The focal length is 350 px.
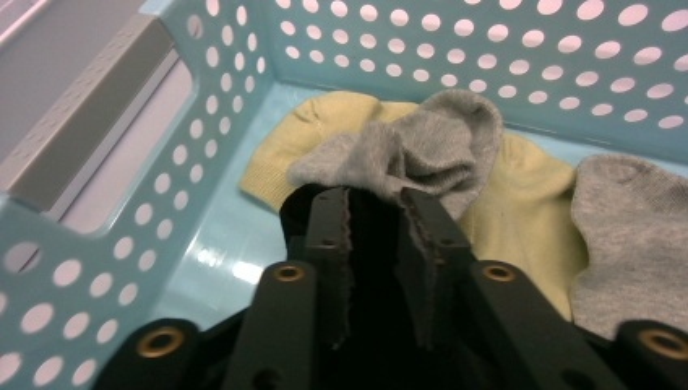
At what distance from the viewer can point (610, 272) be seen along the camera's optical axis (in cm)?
13.6

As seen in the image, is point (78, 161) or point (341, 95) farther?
point (341, 95)

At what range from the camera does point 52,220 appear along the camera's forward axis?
4.31 inches

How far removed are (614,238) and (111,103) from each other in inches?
7.46

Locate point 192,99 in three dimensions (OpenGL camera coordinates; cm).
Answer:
(-6.7, 4.2, -15.7)

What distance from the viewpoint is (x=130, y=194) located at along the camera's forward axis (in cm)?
13.5

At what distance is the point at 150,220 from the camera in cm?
14.7

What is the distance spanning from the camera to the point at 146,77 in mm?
132

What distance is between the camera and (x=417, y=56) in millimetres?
179

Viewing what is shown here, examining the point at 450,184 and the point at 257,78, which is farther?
the point at 257,78

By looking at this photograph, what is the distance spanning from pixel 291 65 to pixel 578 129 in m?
0.162

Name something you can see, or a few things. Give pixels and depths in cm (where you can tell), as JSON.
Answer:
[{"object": "basket", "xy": [487, 56], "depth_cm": 16.6}, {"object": "black sock", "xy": [369, 244]}]

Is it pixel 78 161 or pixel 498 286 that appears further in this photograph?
pixel 78 161

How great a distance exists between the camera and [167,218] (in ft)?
0.512

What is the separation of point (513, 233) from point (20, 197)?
169 mm

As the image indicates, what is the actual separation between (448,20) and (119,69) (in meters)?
0.135

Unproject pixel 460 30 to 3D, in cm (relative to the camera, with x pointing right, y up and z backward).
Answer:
(5.3, 7.5, -16.0)

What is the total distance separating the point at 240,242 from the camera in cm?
17.2
